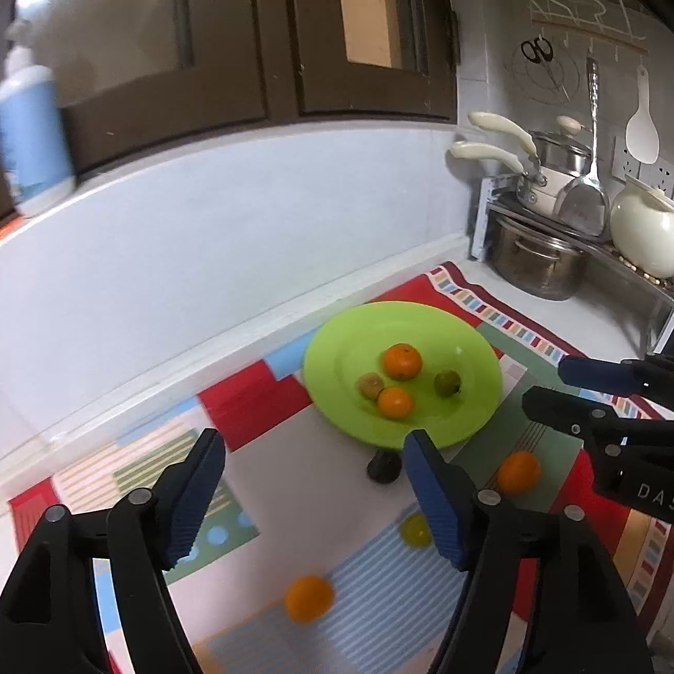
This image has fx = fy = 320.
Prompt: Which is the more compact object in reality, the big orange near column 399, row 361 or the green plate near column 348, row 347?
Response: big orange

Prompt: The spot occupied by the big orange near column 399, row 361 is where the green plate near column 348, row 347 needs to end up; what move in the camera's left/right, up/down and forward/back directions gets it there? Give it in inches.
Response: right by 1.9, down by 0.6 and back by 2.1

